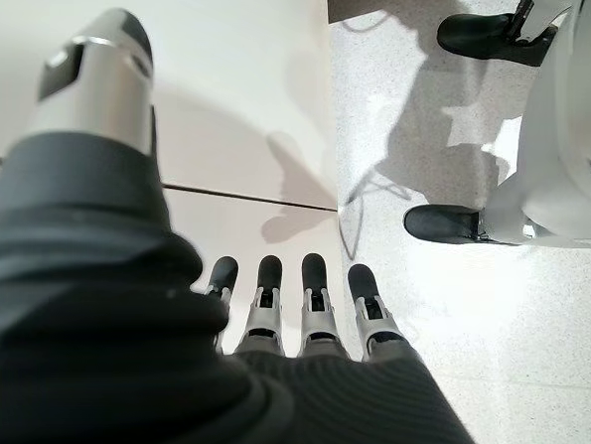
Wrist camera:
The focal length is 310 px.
- point [570, 375] depth: 0.53 m
- larger camera distance point [483, 323] or point [212, 85]: Point [483, 323]
- measured depth of point [183, 183]: 0.18 m
- closest between point [446, 319] and point [316, 244]: Point [316, 244]
- depth of point [264, 172]: 0.28 m
- line length point [264, 172] to point [446, 319]: 0.47 m
- d(point [212, 85], point [570, 375]): 0.67 m
